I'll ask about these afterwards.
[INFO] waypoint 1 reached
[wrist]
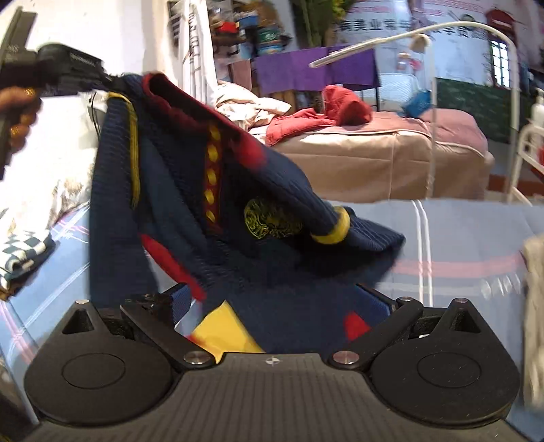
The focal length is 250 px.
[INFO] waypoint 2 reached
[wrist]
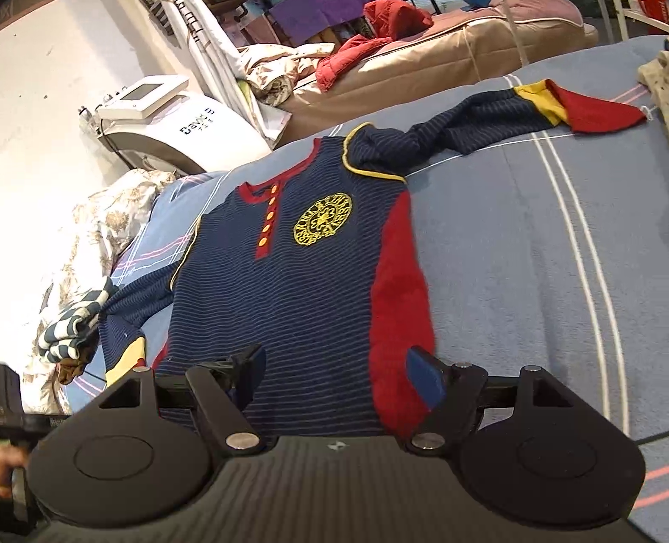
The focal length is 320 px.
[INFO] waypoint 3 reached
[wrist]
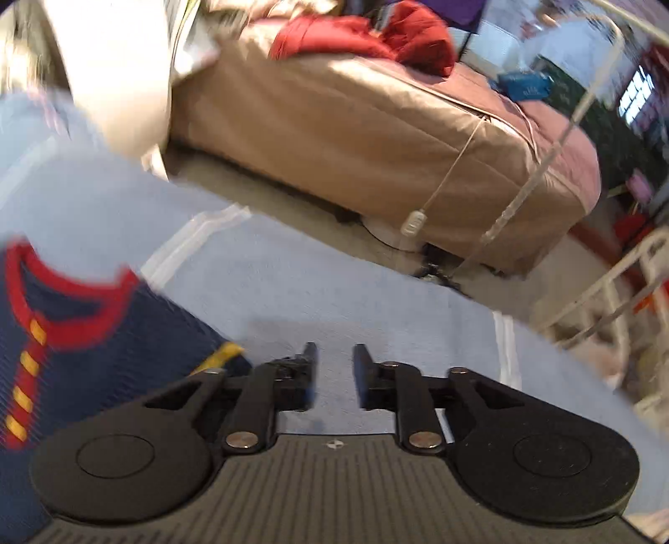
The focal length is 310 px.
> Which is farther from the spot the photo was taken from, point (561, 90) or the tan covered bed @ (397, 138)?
point (561, 90)
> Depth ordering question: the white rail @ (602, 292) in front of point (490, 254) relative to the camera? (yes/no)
yes
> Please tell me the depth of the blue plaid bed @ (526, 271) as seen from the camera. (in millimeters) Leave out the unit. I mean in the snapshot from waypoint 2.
185
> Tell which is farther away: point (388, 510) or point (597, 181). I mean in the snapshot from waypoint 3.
point (597, 181)
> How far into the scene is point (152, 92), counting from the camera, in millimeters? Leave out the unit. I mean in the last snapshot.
649
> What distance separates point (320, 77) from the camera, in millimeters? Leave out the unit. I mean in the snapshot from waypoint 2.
1048
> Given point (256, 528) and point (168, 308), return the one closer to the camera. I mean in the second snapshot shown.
point (256, 528)
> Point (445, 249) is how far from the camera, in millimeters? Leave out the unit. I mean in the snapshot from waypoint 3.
981
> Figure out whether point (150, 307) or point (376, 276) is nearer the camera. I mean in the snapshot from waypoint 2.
point (376, 276)
